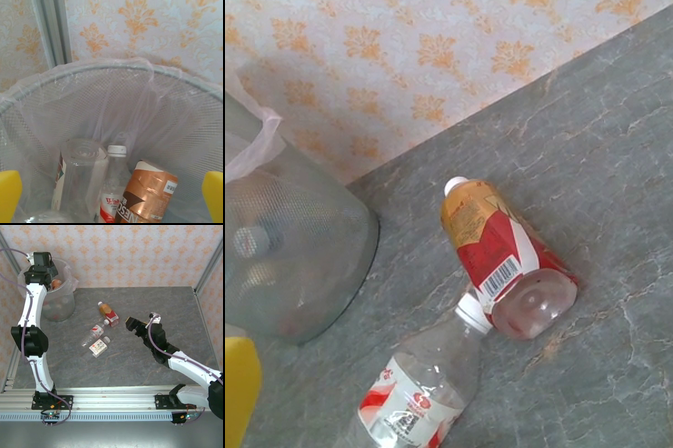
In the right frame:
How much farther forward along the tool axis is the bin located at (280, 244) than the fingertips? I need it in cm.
32.7 cm
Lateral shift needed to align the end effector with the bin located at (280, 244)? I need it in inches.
8.2 in left
